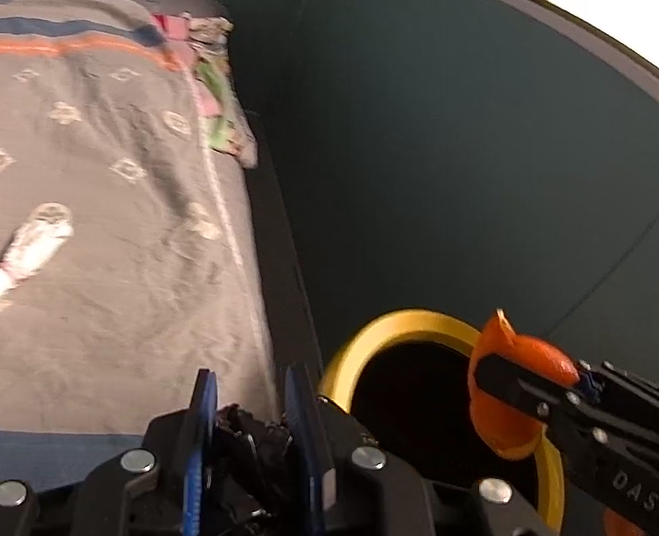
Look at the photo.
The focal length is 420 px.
* **dist the bin at (385, 346) to the bed at (112, 169):** 35 centimetres
* **depth at the bed at (112, 169):** 42 centimetres
* **which nearer the crumpled black plastic bag at (249, 455) or the bin at (385, 346):** The crumpled black plastic bag
